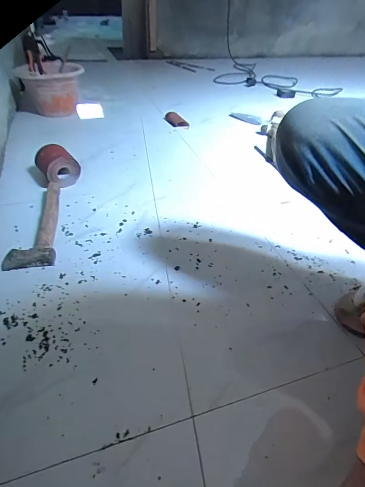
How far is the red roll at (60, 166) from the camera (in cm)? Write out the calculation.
Endpoints: (44, 145), (71, 186)
True span ≈ 13.9 cm
Apparent span = sqrt((71 - 44)^2 + (186 - 145)^2) = 49 px
Focal length ≈ 300 px
Distance from the camera = focal length * true span / apparent span = 300 * 13.9 / 49 = 85.1 cm
